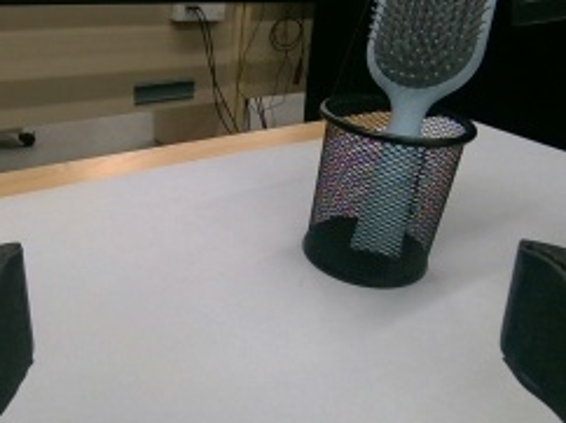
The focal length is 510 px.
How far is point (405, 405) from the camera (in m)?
0.233
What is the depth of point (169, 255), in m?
0.334
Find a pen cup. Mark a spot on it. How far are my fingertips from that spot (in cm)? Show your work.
Where the fingertips would meet: at (254, 265), depth: about 11.4 cm
Pen cup: at (384, 174), depth: about 27.8 cm
Forward = object depth - fingertip depth = 27.8 - 11.4 = 16.4 cm
Right of the fingertips: about 8.5 cm
Down from the fingertips: about -3.9 cm
Straight-line distance = sqrt(forward^2 + right^2 + down^2) = sqrt(16.4^2 + 8.5^2 + (-3.9)^2) = 18.9 cm
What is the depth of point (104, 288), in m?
0.299
